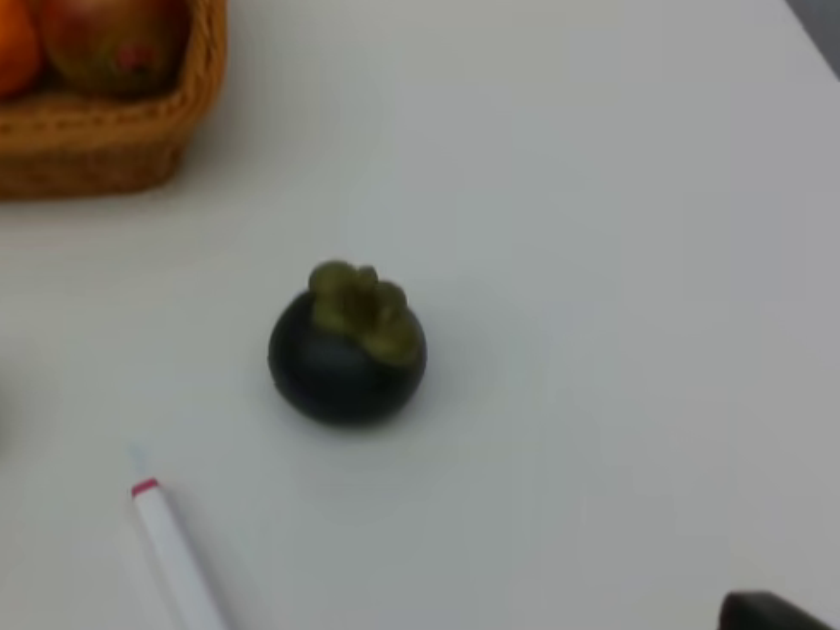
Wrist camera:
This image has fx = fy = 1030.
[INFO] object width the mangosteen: 0.058 m
